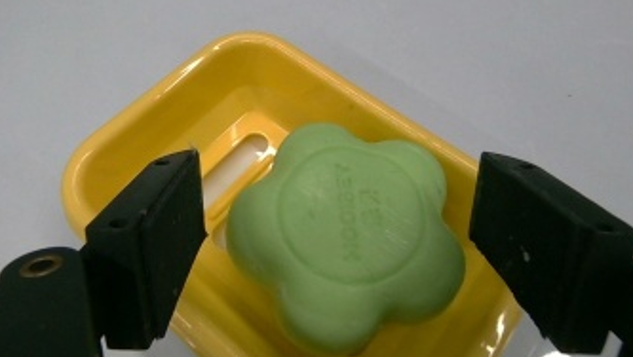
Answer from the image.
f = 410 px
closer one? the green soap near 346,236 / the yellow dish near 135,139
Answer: The green soap is nearer.
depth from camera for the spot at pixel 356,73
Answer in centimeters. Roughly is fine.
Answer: I'd estimate 19 centimeters.
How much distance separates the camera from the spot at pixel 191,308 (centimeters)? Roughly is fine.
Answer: 10 centimeters from the camera.
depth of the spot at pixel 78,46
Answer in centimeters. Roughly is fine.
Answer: I'd say 19 centimeters.
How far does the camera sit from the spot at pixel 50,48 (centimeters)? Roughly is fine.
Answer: I'd estimate 19 centimeters.
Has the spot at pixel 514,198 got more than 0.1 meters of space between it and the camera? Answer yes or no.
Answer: No.
